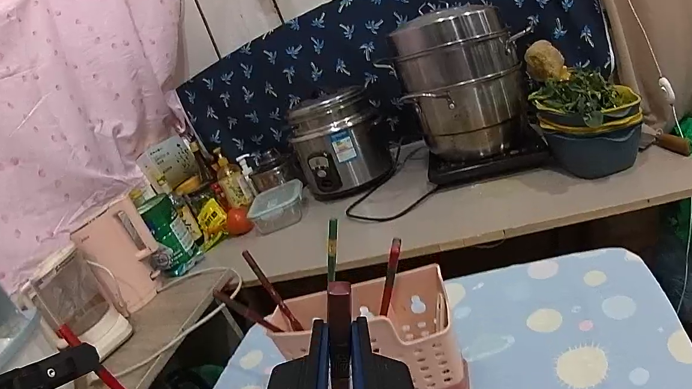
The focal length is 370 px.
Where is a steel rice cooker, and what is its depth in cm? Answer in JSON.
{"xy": [340, 146], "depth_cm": 89.9}
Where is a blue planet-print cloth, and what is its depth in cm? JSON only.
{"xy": [577, 344], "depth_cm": 36.0}
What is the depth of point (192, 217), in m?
1.09
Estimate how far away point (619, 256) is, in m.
0.45
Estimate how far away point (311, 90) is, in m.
1.14
